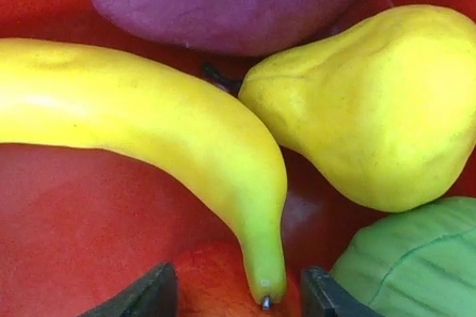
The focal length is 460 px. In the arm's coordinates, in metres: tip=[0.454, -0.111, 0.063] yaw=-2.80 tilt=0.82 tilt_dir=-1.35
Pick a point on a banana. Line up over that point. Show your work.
Banana: pixel (2, 90)
Where the gripper would land: (237, 276)
Offset right in the picture ≈ -0.074 m
Offset up in the picture ≈ 0.059 m
Picture right, in the arm's axes = (cos(yaw), sin(yaw)) = (cos(-2.80), sin(-2.80)) = (-0.942, -0.335)
Picture up, in the arm's axes = (-sin(yaw), cos(yaw)) = (0.335, -0.942)
Move = offset right · picture right + offset up · picture up = -0.074 · (-0.942, -0.335) + 0.059 · (0.335, -0.942) = (0.089, -0.031) m
Target = tip + move = (0.454, -0.111) + (0.089, -0.031) = (0.543, -0.142) m
Distance to move = √(0.089² + (-0.031)²) = 0.094 m
Already lined up (within 0.02 m)? 0.094 ≥ 0.02, so no
